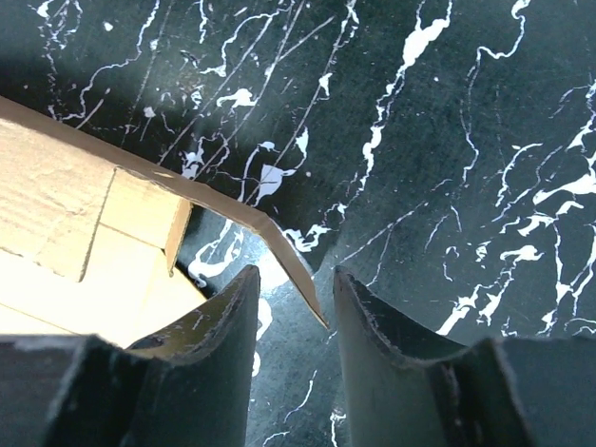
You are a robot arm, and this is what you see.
How far away does the spot at pixel (583,239) sit from the point where this was shot? No need to be exact.
=> 8 inches.
is the spot at pixel (555,161) further away than 20 inches from cam
True or false?
=> False.
Estimate the camera's range to the spot at pixel (124,299). No need to be exact.
=> 10 inches.
Estimate depth: the spot at pixel (462,112). No need to be exact.
=> 8 inches.
Using depth, how far is the spot at pixel (307,20) from the spot at pixel (124,299)? No need to be exact.
=> 8 inches.
Distance of the spot at pixel (180,242) from the lens? No need to be exact.
=> 9 inches.
